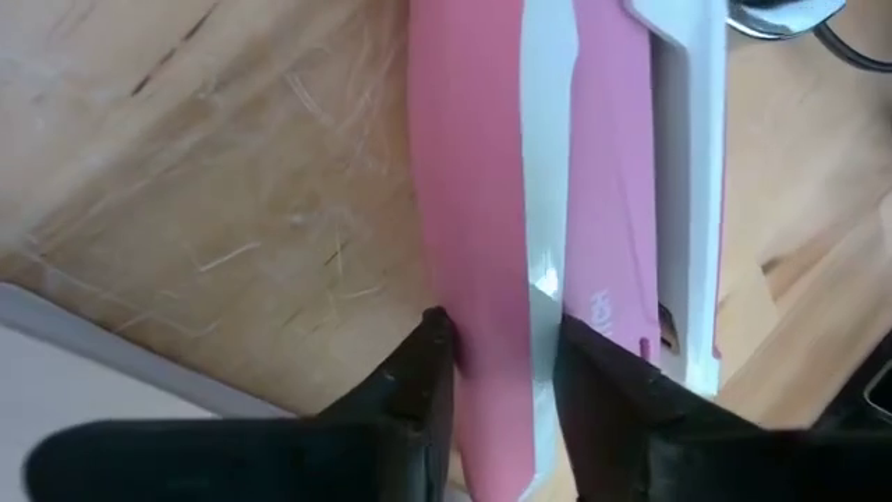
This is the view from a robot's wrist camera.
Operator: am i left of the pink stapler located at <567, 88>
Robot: Yes.
